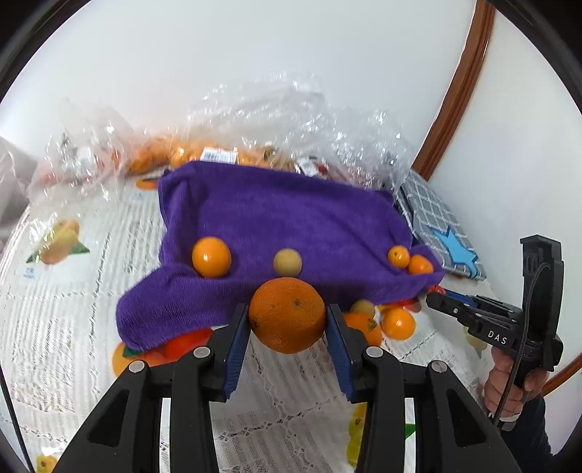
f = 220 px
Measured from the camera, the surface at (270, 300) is five inches away.
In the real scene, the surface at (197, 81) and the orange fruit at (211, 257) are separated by fourteen inches, point to point.
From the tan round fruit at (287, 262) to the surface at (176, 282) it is four inches.
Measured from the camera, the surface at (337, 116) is fifteen inches away.
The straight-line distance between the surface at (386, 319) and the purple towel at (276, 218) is seven inches.
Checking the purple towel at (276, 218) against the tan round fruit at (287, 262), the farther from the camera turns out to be the purple towel.
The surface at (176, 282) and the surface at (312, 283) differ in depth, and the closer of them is the surface at (176, 282).
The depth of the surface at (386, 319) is eight inches.
